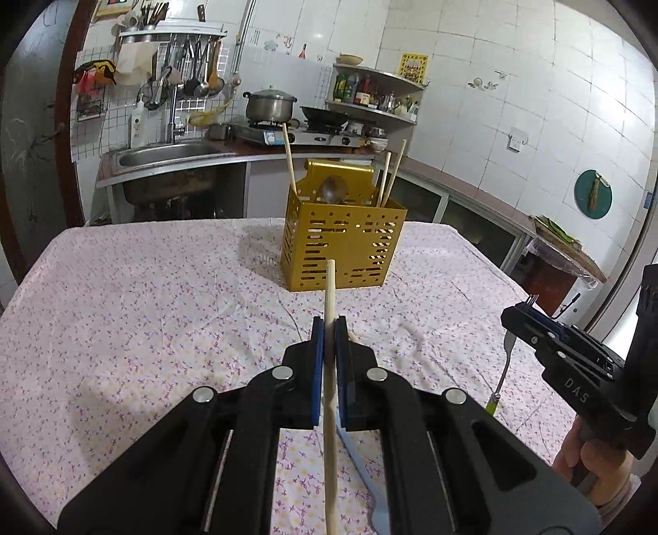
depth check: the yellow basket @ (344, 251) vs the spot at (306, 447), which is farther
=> yellow basket @ (344, 251)
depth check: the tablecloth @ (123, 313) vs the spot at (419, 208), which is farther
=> spot at (419, 208)
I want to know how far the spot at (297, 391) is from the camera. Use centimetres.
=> 7.4
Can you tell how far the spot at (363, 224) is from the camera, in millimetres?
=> 323
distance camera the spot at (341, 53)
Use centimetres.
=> 149.6
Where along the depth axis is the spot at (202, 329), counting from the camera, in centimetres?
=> 25.9
